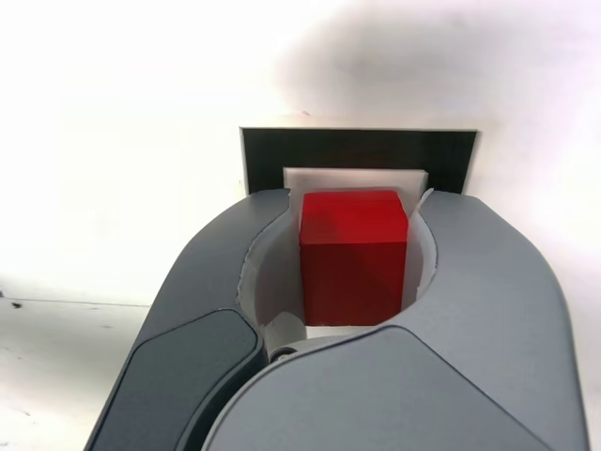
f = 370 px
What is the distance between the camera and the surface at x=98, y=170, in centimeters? 17.1
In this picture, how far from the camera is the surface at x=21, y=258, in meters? 0.206
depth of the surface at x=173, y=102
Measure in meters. 0.150
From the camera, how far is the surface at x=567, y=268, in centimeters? 18.1
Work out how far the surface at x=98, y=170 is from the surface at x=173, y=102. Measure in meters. 0.053
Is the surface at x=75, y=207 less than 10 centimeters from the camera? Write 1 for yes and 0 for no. 0
